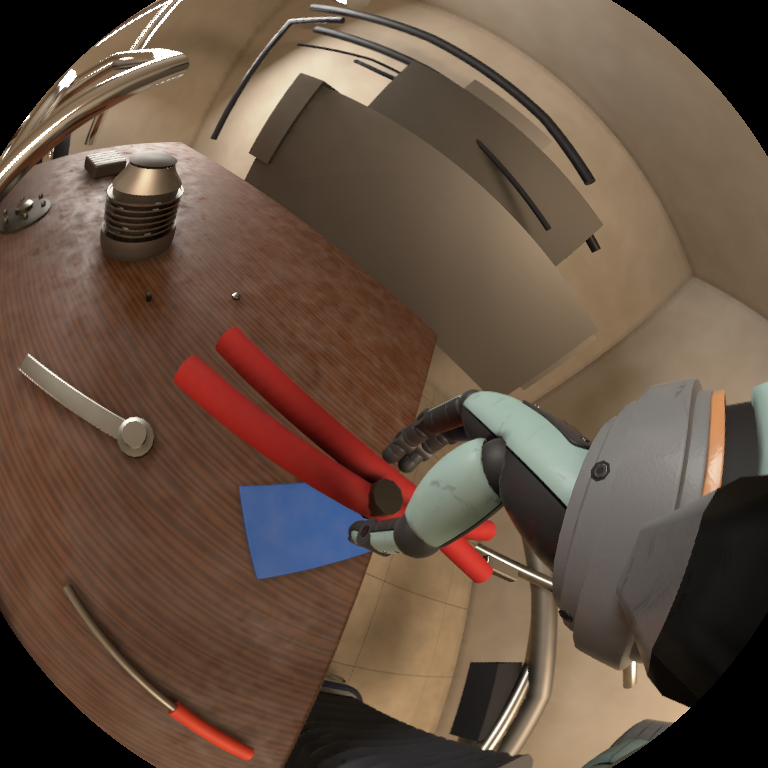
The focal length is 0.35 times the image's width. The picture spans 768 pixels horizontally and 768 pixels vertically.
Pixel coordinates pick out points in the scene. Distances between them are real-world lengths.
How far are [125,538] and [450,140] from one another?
1402 millimetres

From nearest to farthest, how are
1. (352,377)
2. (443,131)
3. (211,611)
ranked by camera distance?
1. (211,611)
2. (352,377)
3. (443,131)

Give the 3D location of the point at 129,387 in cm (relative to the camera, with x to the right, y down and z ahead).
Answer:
(-36.6, 0.5, 26.3)

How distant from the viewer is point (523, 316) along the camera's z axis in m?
0.939

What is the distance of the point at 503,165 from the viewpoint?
2.339 feet

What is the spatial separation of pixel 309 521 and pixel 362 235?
3.211 feet

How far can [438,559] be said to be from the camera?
1342 millimetres

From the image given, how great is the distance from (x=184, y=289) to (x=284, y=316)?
230mm

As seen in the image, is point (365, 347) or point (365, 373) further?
point (365, 347)

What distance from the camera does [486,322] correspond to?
1.003m

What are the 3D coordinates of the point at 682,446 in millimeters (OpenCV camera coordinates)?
(42, 9, 20)

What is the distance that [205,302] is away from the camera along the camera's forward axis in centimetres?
42.7

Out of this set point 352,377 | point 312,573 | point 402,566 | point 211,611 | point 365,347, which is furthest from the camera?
point 402,566

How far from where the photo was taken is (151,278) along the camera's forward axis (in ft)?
1.179

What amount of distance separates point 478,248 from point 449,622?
1.894 metres

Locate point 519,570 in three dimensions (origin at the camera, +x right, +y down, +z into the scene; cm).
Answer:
(41.7, 57.4, 61.4)

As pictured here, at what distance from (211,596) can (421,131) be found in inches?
56.26

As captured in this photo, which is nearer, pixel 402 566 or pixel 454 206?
pixel 454 206

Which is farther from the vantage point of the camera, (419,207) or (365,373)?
(419,207)

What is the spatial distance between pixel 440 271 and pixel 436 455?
4.356ft

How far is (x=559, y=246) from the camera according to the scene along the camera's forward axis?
85.5 cm

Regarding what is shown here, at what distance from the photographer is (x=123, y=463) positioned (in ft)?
0.706

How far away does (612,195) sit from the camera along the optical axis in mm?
1030
